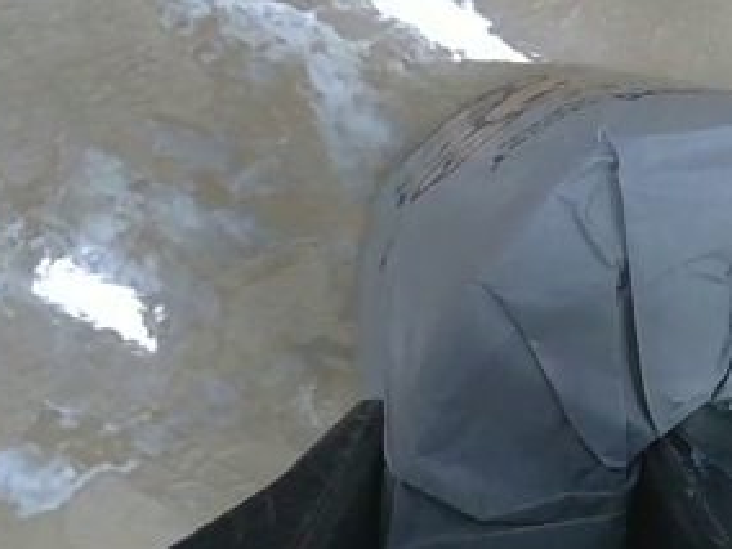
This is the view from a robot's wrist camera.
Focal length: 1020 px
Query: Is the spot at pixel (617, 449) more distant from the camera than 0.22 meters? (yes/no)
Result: No.
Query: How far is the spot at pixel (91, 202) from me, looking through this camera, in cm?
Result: Around 21.6 centimeters.
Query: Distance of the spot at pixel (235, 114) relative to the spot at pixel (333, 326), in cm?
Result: Estimated: 5.0 centimeters.
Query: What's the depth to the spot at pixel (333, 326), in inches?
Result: 9.0 inches.
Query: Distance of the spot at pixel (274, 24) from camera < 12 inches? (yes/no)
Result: Yes.
